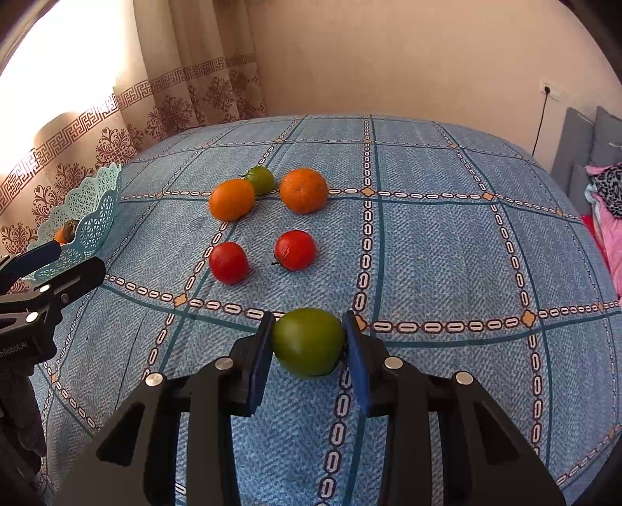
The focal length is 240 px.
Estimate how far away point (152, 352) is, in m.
0.131
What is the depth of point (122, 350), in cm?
13.3
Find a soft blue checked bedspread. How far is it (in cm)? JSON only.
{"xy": [452, 245], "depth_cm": 16.1}
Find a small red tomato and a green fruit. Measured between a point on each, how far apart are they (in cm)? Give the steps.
Small red tomato: at (228, 259), depth ~ 15.2 cm
Green fruit: at (307, 336), depth ~ 9.8 cm
Gap in the image plane ~ 6.2 cm
Depth gap = 15.2 - 9.8 = 5.4 cm
Distance = sqrt(gap in the image plane**2 + depth gap**2) = sqrt(6.2**2 + 5.4**2) = 8.2 cm
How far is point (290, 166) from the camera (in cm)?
25.6
